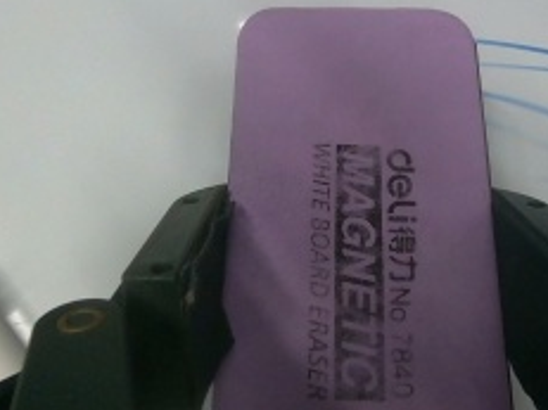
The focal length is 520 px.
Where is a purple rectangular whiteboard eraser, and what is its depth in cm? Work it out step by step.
Position in the image: (364, 396)
Opposite edges: (228, 247), (492, 247)
Apparent size = 492 - 228 = 264 px
Physical size ~ 4.4 cm
Distance from the camera = focal length * physical size / apparent size = 520 * 4.4 / 264 = 8.7 cm
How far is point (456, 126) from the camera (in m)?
0.090
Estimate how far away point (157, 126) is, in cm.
13.5
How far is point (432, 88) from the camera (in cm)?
9.2
